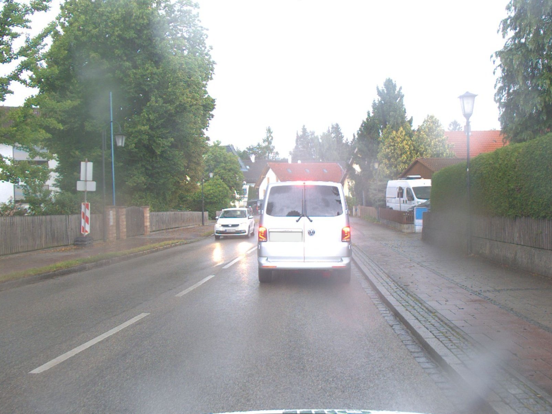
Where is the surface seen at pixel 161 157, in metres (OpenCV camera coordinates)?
(-6.04, -2.47, 29.72)

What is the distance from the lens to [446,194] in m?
18.0

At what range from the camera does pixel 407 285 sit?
9.74 meters

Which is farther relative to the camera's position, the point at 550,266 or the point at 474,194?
the point at 474,194

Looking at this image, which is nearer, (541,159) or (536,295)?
(536,295)

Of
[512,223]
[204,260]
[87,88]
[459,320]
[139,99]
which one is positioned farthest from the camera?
[139,99]

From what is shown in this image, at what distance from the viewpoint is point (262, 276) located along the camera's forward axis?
10.3 m

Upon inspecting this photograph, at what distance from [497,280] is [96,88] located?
868 inches

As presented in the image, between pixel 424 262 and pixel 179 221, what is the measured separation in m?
25.5

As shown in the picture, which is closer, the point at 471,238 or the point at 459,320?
the point at 459,320

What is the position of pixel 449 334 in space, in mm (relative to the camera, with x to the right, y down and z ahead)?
(1932, 1350, 6133)

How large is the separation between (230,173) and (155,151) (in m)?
37.0

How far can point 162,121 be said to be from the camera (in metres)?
28.3

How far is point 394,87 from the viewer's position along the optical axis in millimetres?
46305

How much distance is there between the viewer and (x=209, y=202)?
199ft

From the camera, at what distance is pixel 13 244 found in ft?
51.8

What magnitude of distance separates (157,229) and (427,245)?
17567mm

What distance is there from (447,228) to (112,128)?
15513 millimetres

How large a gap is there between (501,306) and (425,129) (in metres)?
36.4

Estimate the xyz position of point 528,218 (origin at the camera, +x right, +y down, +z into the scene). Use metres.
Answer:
(5.13, 0.22, 11.14)

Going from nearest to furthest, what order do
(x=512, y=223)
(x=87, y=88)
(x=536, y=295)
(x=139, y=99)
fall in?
(x=536, y=295)
(x=512, y=223)
(x=87, y=88)
(x=139, y=99)

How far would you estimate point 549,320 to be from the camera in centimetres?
656

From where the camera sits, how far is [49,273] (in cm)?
1198
